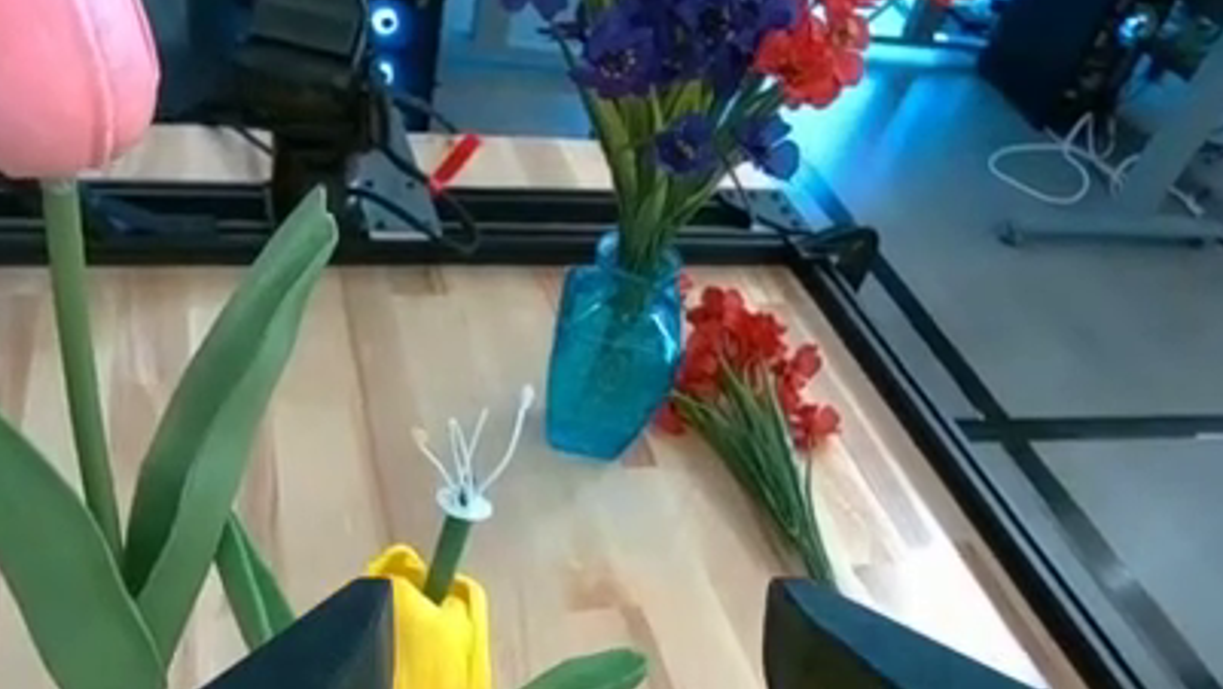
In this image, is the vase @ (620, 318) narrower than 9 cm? Yes.
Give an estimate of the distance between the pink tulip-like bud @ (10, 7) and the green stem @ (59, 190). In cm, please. Best guess: 2.9 cm.
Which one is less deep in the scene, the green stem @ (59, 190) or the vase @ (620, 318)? The green stem, it seems.
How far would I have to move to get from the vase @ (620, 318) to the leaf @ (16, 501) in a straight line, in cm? I'd say 40.4 cm.
